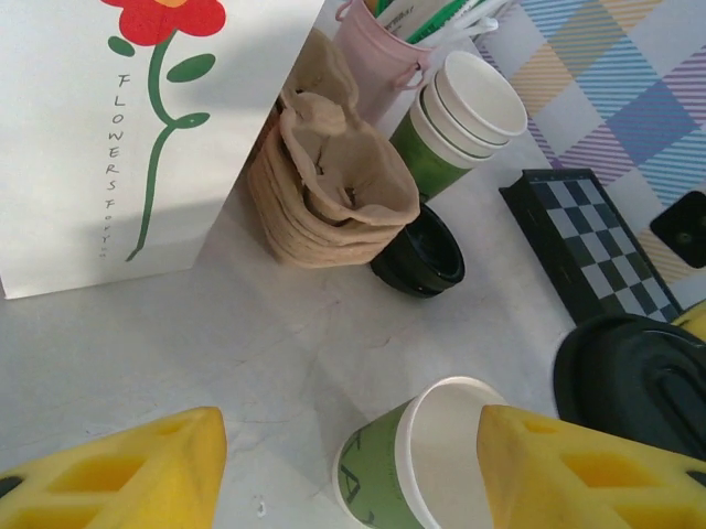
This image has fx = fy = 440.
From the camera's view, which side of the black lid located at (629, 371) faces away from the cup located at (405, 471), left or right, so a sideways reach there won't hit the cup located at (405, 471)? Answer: right
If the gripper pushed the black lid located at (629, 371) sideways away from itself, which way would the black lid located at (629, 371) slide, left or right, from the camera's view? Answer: right
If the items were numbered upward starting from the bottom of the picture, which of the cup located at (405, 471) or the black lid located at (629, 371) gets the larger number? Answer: the black lid
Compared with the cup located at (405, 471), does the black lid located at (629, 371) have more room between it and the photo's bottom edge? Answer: yes
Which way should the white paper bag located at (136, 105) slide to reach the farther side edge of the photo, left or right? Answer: right
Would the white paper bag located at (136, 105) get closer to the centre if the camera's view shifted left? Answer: yes
